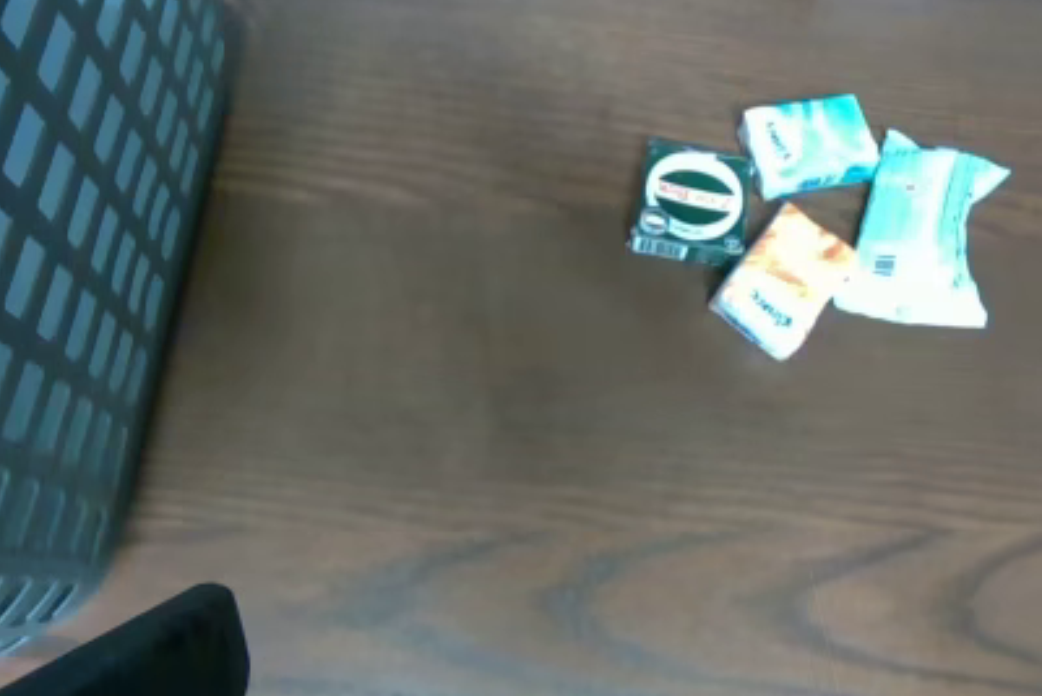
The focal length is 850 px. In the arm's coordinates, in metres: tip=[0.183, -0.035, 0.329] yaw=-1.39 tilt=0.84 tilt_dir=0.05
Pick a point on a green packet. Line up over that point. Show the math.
Green packet: at (689, 220)
Where the gripper would land: (540, 657)
Error right in the image: about 0.068 m
Error up in the image: about 0.229 m
Image right, in the arm's axes = (cos(yaw), sin(yaw)) = (cos(-1.39), sin(-1.39)) = (0.180, -0.984)
Image up, in the arm's axes = (-sin(yaw), cos(yaw)) = (0.984, 0.180)
Move = error right * image right + error up * image up = 0.068 * (0.180, -0.984) + 0.229 * (0.984, 0.180) = (0.238, -0.026) m
Target = tip + move = (0.183, -0.035) + (0.238, -0.026) = (0.421, -0.061) m
Length of the move = sqrt(0.238^2 + (-0.026)^2) = 0.239 m
Lined up already (within 0.02 m)? 0.239 >= 0.02, so no
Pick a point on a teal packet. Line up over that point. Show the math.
Teal packet: at (811, 147)
Where the gripper would land: (540, 657)
Error right in the image: about 0.140 m
Error up in the image: about 0.280 m
Image right, in the arm's axes = (cos(yaw), sin(yaw)) = (cos(-1.39), sin(-1.39)) = (0.180, -0.984)
Image up, in the arm's axes = (-sin(yaw), cos(yaw)) = (0.984, 0.180)
Move = error right * image right + error up * image up = 0.140 * (0.180, -0.984) + 0.280 * (0.984, 0.180) = (0.301, -0.087) m
Target = tip + move = (0.183, -0.035) + (0.301, -0.087) = (0.484, -0.122) m
Length of the move = sqrt(0.301^2 + (-0.087)^2) = 0.313 m
Lined up already (within 0.02 m)? 0.313 >= 0.02, so no
